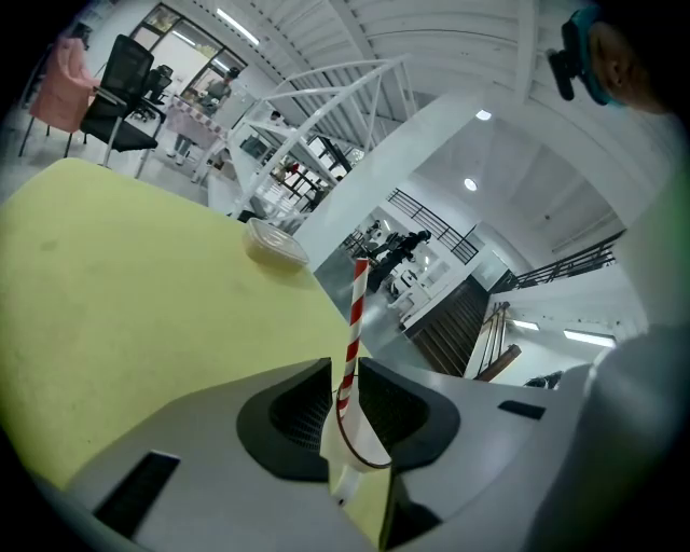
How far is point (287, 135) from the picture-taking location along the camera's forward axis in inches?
29.33

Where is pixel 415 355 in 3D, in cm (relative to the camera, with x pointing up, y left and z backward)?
(-116.3, -106.7, -218.9)

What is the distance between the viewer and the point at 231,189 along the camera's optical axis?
5.812 ft

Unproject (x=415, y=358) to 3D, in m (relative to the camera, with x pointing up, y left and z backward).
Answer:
(-1.171, -1.031, -2.105)

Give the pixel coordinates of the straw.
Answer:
[354,312]

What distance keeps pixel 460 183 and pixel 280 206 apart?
690.2cm

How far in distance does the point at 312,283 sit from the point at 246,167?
160.7 centimetres

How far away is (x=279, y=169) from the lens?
193.77 inches

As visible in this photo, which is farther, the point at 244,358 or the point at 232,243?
the point at 232,243

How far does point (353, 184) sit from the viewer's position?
3.318 ft

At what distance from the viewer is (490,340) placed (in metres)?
2.62

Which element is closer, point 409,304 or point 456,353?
point 456,353

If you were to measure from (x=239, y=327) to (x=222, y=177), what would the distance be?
2.83 m

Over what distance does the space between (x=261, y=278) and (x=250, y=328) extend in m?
0.11

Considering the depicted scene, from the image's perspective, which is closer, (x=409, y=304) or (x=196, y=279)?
(x=196, y=279)

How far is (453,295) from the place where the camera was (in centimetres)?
228.3

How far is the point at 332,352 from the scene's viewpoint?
0.972ft

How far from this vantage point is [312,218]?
1114mm
